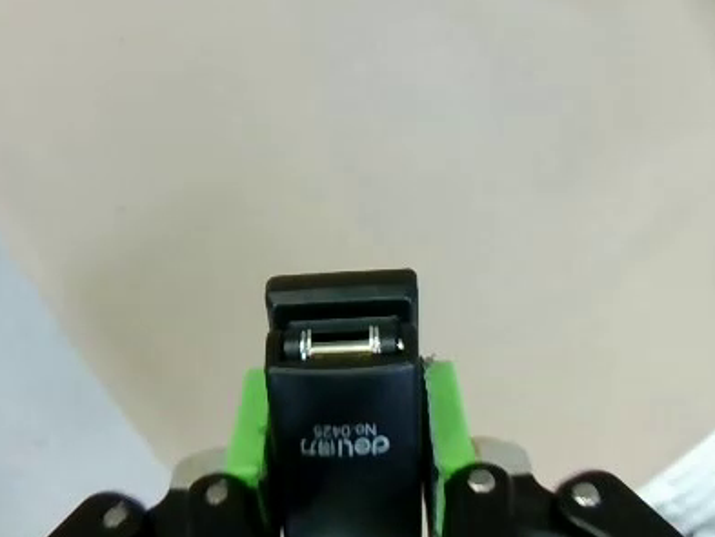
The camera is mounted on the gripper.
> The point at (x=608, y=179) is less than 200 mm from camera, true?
Nope
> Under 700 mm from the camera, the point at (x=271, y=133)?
Yep
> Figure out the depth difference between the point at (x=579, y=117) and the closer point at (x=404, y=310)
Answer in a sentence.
The point at (x=579, y=117) is 261 mm farther back.
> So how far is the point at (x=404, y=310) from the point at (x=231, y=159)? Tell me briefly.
Somewhere around 264 mm.
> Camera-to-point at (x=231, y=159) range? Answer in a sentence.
The camera is 368 mm from the point at (x=231, y=159).
